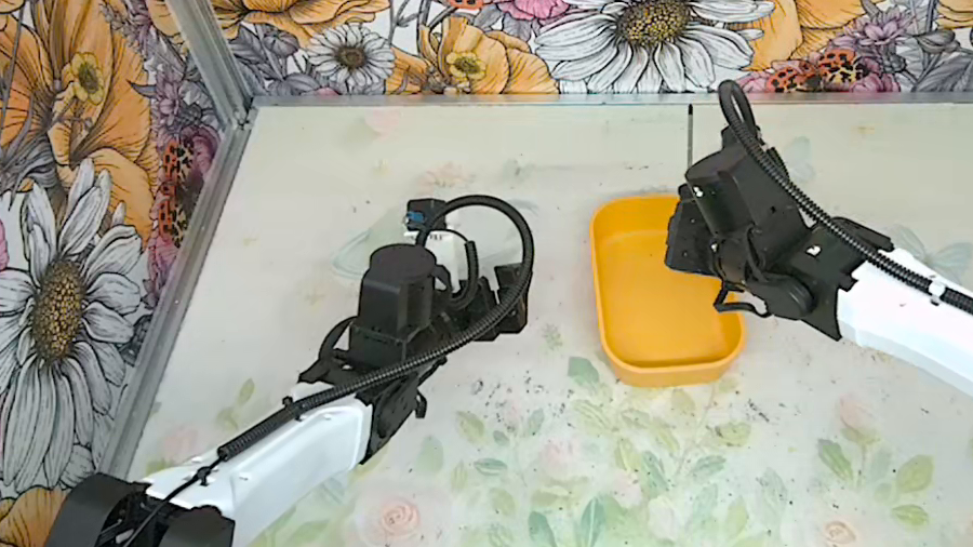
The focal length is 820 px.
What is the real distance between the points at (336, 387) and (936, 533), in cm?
62.4
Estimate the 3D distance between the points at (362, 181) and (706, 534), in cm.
64.1
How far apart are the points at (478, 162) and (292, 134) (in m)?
0.283
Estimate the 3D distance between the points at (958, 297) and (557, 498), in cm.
50.0
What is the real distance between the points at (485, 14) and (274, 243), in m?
0.423
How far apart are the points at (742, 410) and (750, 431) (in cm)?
2.6
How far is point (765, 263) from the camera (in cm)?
64.2
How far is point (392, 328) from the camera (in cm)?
67.8
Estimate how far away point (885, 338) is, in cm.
57.3
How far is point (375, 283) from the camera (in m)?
0.672
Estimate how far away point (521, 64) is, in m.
1.236
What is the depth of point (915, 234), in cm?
108.4
